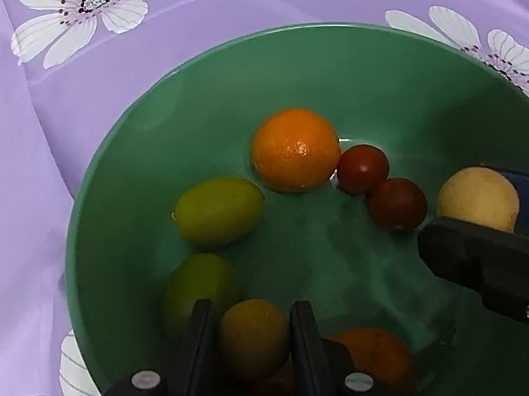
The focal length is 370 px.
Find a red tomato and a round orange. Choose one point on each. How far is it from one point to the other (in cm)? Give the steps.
Red tomato: at (363, 165), depth ≈ 18.3 cm
Round orange: at (297, 149), depth ≈ 17.7 cm
Gap in the image plane ≈ 3.6 cm
Depth gap = 18.3 - 17.7 = 0.6 cm
Distance = √(gap in the image plane² + depth gap²) = √(3.6² + 0.6²) = 3.6 cm
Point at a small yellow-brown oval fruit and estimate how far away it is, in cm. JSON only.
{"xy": [479, 195], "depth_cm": 8.5}
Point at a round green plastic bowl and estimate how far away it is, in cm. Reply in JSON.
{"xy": [435, 109], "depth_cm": 17.1}
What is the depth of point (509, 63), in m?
0.28
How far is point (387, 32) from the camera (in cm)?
15.7
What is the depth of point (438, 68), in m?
0.15
